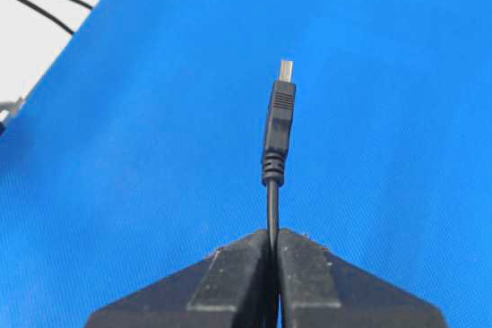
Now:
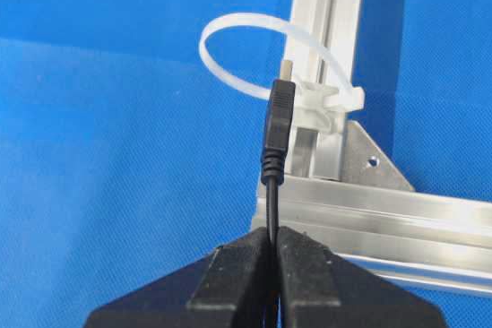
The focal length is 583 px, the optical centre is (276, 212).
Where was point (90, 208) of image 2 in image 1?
out of view
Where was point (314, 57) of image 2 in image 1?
out of view
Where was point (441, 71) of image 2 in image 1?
out of view
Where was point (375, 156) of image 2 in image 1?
out of view
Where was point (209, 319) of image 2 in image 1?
on the gripper
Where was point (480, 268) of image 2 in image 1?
out of view
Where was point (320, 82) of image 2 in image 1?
out of view
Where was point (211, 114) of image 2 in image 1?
out of view
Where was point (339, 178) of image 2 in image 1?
out of view
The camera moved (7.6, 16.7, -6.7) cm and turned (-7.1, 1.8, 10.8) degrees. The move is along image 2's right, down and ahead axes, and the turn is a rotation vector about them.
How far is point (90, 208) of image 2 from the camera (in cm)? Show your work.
Same point in image 1: out of view, so can't triangulate
Depth by eye ~ 24.5 cm
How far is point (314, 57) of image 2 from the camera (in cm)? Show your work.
Same point in image 1: out of view, so can't triangulate
Depth by eye ~ 24.4 cm
